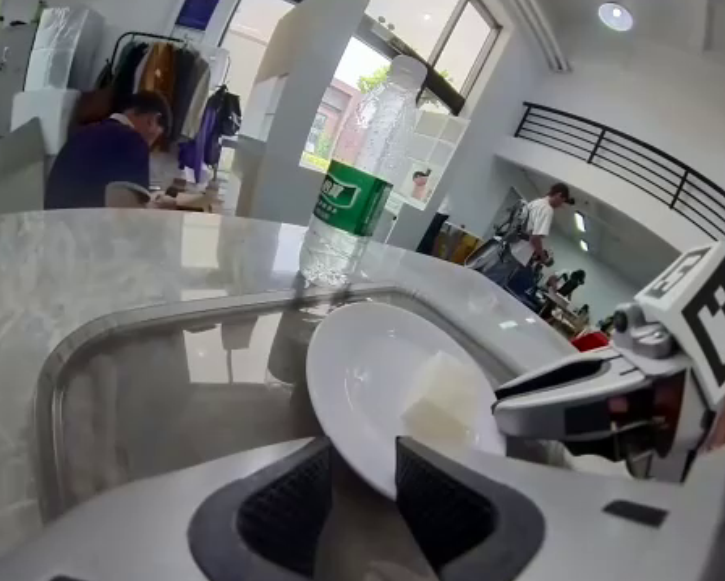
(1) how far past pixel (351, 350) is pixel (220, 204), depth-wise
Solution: by 185.1 cm
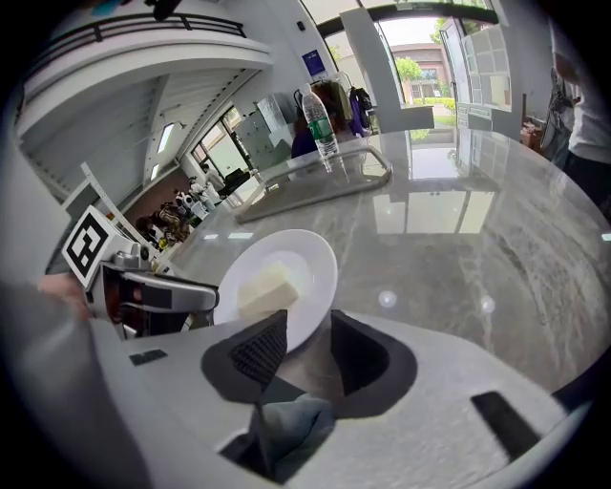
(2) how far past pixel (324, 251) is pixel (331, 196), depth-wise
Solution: by 9.9 cm
